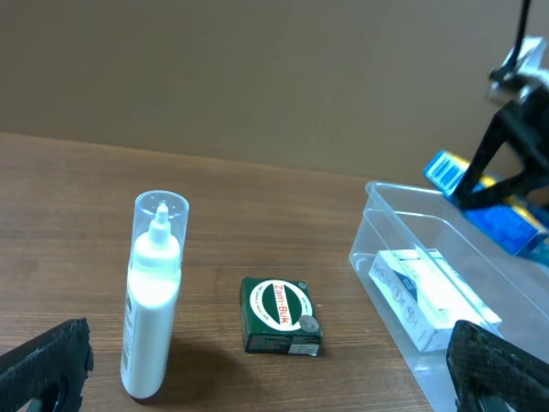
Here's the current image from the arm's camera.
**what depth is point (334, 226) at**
51.5 cm

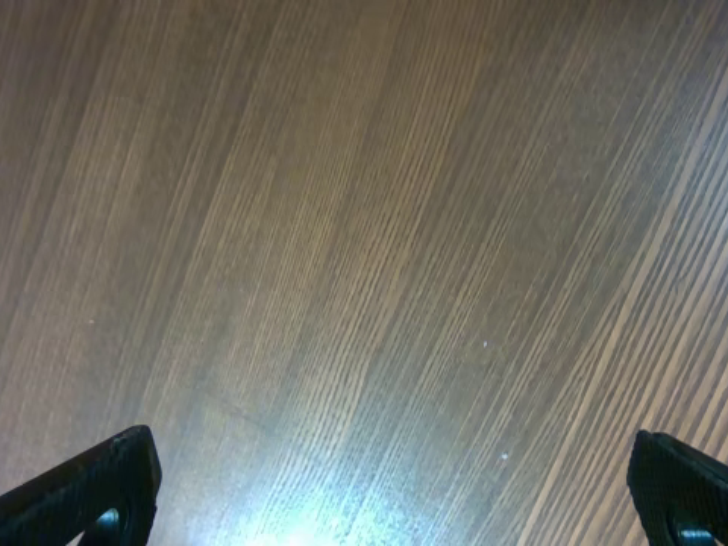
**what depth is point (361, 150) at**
30.0 cm

